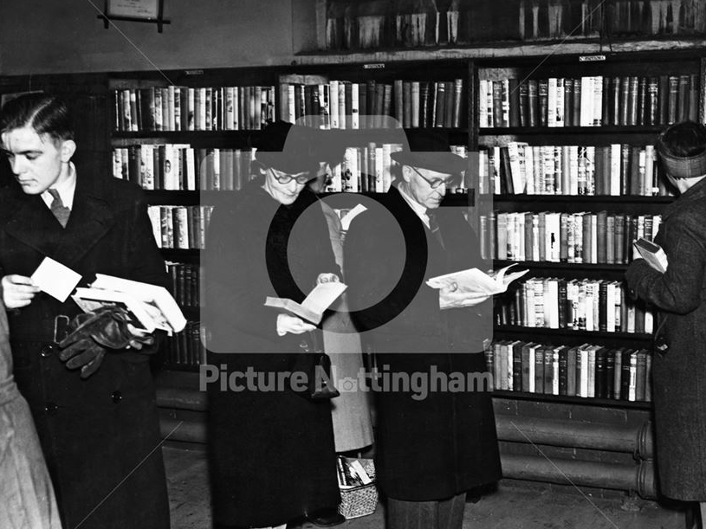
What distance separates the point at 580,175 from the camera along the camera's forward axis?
4.78 meters

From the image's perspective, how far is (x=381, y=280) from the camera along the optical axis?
3.37 m

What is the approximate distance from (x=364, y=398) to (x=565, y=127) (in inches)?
67.2

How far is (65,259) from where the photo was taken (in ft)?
9.35

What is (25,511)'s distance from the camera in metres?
1.54

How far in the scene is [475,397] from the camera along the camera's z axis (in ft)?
11.5

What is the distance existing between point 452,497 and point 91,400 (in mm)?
1434

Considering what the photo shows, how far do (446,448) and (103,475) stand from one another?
1.24 metres

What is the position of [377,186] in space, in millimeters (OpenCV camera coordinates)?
(129, -416, 5088)

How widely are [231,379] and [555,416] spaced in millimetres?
2349

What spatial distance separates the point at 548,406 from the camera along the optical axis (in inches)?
198

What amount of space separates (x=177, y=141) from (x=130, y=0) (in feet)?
2.86

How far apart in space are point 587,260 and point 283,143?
209 cm

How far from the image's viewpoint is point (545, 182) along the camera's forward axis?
484 cm

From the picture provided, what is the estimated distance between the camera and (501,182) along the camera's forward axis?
4909 mm

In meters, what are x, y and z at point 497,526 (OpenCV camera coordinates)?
(0.66, 1.20, 4.37)

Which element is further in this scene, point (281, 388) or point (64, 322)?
point (281, 388)

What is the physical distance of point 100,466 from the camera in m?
2.84

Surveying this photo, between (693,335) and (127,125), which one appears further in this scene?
(127,125)

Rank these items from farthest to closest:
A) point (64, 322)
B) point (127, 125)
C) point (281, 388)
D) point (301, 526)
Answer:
point (127, 125) > point (301, 526) > point (281, 388) > point (64, 322)

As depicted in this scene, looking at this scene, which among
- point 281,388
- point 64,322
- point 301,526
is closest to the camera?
point 64,322

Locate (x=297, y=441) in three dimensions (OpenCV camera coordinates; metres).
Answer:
(-0.19, 0.62, 3.34)

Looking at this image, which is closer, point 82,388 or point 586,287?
point 82,388
